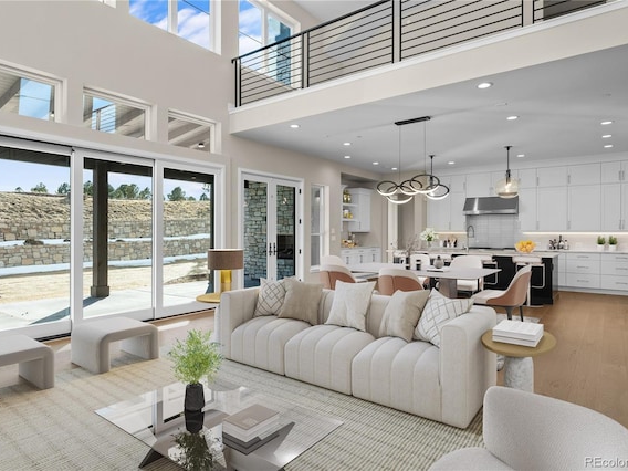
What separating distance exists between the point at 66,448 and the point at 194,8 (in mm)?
6163

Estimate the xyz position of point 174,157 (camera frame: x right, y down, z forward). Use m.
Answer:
(-2.00, -1.11, 5.66)

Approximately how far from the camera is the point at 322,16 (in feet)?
28.7

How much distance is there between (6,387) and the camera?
3.17 meters

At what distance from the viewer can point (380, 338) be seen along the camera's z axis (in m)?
3.23

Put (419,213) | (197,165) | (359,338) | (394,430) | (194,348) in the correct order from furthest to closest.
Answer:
1. (419,213)
2. (197,165)
3. (359,338)
4. (394,430)
5. (194,348)

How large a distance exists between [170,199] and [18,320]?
2376 millimetres

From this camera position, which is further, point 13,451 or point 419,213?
point 419,213

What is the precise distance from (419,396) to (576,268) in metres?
7.32

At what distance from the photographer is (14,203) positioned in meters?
4.28

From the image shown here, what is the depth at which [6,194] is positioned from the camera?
4.21m

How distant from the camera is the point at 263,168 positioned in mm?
7163

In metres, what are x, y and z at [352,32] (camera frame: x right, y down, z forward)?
(0.89, -4.78, 9.49)

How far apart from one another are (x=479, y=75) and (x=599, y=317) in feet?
13.4

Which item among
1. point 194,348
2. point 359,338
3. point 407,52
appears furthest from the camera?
point 407,52

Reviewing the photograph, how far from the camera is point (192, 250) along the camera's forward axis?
20.1ft

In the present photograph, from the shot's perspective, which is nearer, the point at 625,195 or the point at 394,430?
the point at 394,430

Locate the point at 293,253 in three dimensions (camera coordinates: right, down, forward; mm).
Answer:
(-416, 365, 8046)

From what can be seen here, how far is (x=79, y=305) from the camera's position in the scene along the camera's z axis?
4774 millimetres

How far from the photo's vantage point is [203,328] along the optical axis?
16.8 feet

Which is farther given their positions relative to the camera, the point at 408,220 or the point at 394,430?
the point at 408,220

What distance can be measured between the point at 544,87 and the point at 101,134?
5157mm

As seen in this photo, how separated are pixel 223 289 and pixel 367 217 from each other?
660 cm
